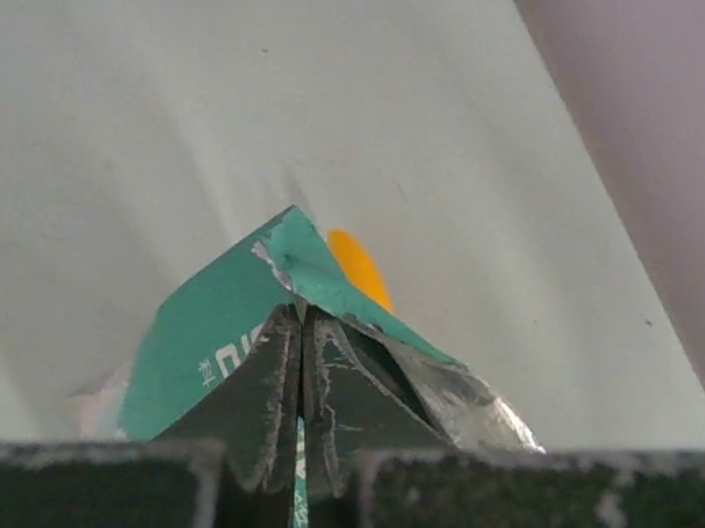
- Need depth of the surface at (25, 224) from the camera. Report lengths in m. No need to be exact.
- 0.44 metres.
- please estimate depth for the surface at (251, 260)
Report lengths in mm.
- 152 millimetres.
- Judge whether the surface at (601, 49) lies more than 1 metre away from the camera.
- No.
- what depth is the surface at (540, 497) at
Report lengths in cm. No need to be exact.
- 3 centimetres.
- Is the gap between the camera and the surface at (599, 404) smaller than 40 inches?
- Yes.
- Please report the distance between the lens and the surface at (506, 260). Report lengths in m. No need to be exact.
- 0.63 metres.
